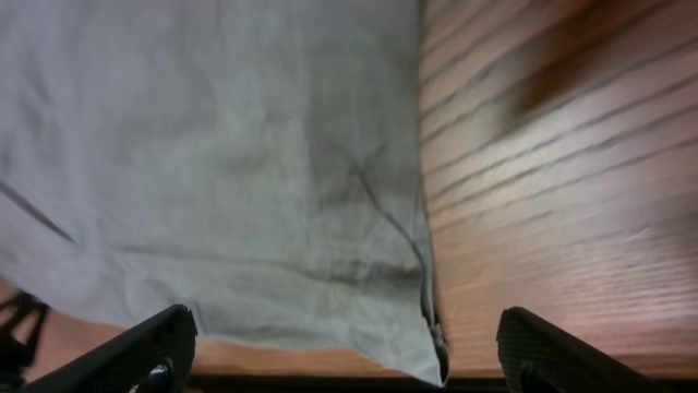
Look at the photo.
So how far away from us is the spot at (x=308, y=354) in this picture? Answer in cm. A rough figure will do.
Answer:
roughly 28 centimetres
How far does the camera sit from the spot at (x=626, y=343)? Answer in cm. A rough figure will do.
Answer:
roughly 16 centimetres
Depth of the spot at (x=331, y=132) from the viewer? Answer in cm. A rough figure will do.
Answer:
roughly 13 centimetres
The spot at (x=424, y=55) to the spot at (x=155, y=150), how far? Answer in cm. A rough figure will do.
Answer:
roughly 14 centimetres
